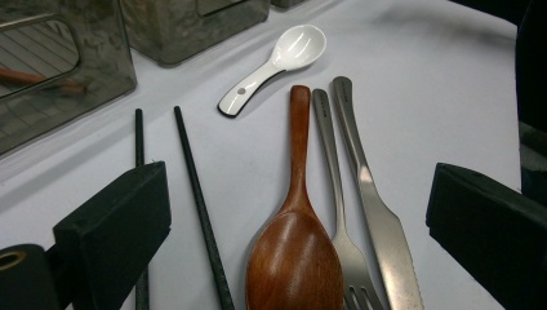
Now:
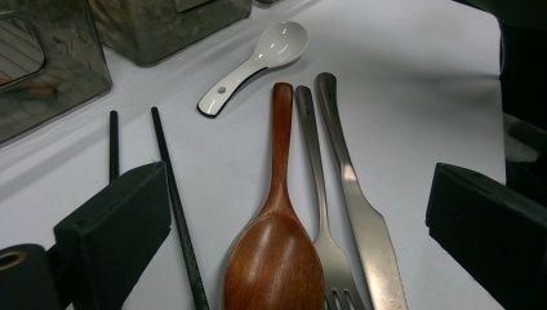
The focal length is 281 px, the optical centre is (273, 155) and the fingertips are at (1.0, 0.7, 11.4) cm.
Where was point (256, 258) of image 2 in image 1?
[276, 254]
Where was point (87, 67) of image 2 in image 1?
[114, 67]
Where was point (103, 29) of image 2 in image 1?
[129, 31]
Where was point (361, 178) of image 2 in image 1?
[377, 180]
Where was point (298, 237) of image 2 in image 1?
[317, 234]
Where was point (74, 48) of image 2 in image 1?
[103, 49]
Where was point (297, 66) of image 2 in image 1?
[314, 69]
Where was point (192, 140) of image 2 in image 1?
[213, 138]
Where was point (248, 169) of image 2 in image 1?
[267, 168]
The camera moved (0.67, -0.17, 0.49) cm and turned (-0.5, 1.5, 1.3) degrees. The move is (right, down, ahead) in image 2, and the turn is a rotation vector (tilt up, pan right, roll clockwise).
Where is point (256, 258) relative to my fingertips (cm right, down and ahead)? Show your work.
Same point in image 1: (276, 254)
Lens distortion: small
Without the rotation = (276, 254) rotated by (0.5, -1.5, -1.3) degrees = (271, 251)
Parallax in x = 271 - 256 = 15 px
Pixels from centre = 271 - 273 = -2 px
Depth = (focal length × move right - pixels from centre × move ahead) / parallax = (281 × 0.67 - (-2) × 0.49) / 15 = (188.27 - (-0.98)) / 15 = 189.25 / 15 = 12.6 cm
Right of the camera = (x - centre x) × depth / focal length = (256 - 273) × 12.6 / 281 = -0.8 cm
Down from the camera = (y - centre y) × depth / focal length = (258 - 155) × 12.6 / 281 = 4.6 cm
Offset = (right, down, depth) - fingertips = (-0.8, 4.6, 12.6) - (1.0, 0.7, 11.4) = (-1.8, 3.9, 1.2) cm
Would closing now pinch that exact spot? no
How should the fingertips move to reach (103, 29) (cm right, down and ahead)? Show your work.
Same point in image 1: (129, 31)
Lens distortion: small
Without the rotation = (129, 31) rotated by (0.5, -1.5, -1.3) degrees = (116, 30)
Parallax in x = 116 - 103 = 13 px
Pixels from centre = 116 - 273 = -157 px
Depth = (focal length × move right - pixels from centre × move ahead) / parallax = (281 × 0.67 - (-157) × 0.49) / 13 = (188.27 - (-76.93)) / 13 = 265.2 / 13 = 20.4 cm
Right of the camera ≈ -12.5 cm
Down from the camera ≈ -9.3 cm
Offset = (right, down, depth) - fingertips = (-12.5, -9.3, 20.4) - (1.0, 0.7, 11.4) = (-13.5, -10.0, 9.0) cm
Would closing now pinch that exact spot? no
